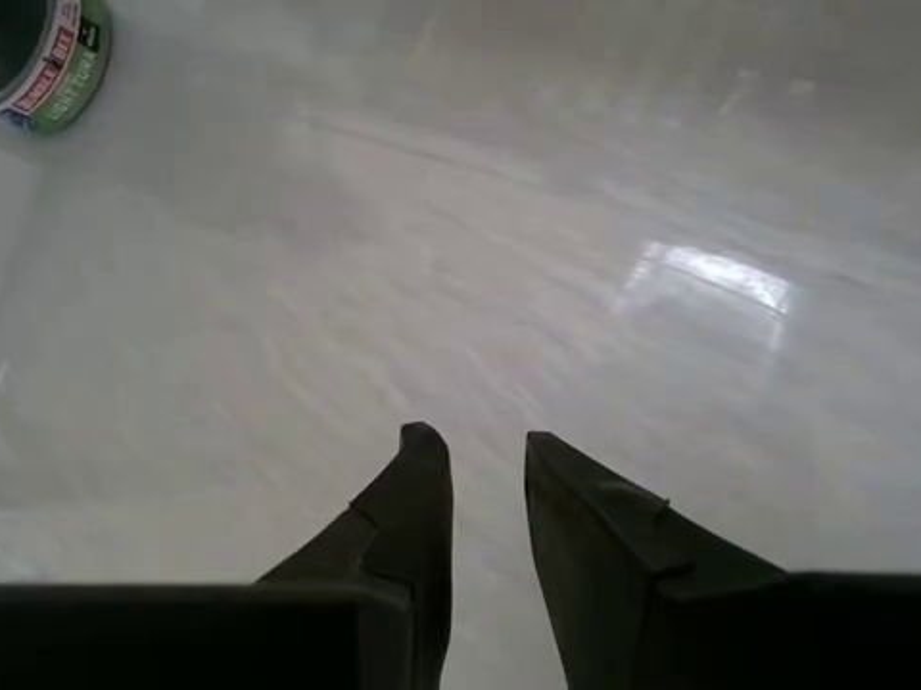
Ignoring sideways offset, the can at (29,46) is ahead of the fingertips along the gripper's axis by 0.23 m.
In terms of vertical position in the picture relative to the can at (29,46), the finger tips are further down.
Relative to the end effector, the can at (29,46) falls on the left.
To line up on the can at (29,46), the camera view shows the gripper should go up.
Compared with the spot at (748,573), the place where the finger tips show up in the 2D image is higher.
